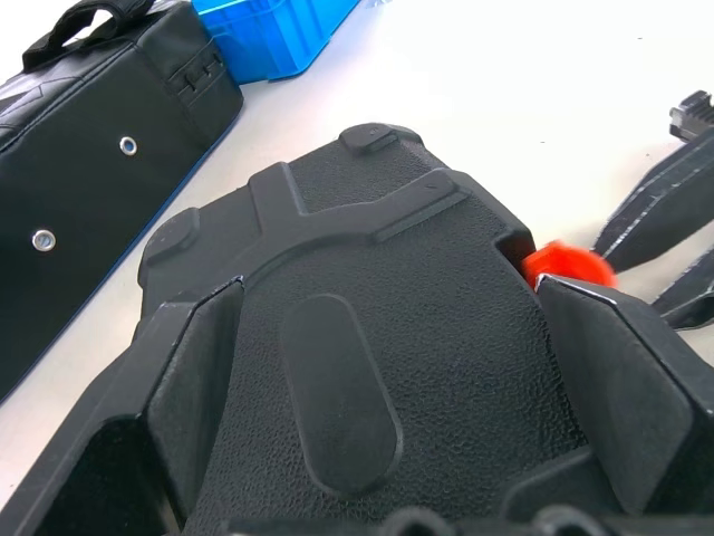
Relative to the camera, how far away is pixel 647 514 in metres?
0.066

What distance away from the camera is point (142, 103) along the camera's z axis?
0.323 m

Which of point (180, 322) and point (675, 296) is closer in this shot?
point (180, 322)

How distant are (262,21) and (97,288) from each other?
27.4cm

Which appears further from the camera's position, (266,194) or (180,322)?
(266,194)

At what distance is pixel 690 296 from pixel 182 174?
34.2 centimetres

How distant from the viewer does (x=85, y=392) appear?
0.061 meters

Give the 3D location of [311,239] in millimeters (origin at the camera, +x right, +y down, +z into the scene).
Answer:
(-16, -10, 151)

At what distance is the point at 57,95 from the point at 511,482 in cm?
33.2

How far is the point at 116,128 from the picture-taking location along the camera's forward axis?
306 mm

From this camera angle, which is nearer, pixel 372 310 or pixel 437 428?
pixel 437 428

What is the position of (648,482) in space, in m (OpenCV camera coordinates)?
(0.043, 0.032, 0.066)

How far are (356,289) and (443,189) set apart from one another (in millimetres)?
45

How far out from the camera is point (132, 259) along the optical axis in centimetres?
31.2

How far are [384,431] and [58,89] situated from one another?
1.035 ft

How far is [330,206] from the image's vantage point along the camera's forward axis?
165 millimetres

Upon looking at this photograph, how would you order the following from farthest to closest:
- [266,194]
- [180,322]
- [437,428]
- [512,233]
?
1. [266,194]
2. [512,233]
3. [437,428]
4. [180,322]

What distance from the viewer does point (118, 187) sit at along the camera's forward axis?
308mm

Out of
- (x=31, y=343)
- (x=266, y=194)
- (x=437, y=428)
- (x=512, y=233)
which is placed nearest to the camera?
(x=437, y=428)

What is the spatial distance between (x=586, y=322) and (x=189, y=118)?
1.179ft

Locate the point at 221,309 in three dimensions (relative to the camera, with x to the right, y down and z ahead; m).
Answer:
(-0.027, 0.008, 0.087)

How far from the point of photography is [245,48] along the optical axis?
1.388ft

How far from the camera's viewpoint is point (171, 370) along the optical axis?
0.064 metres
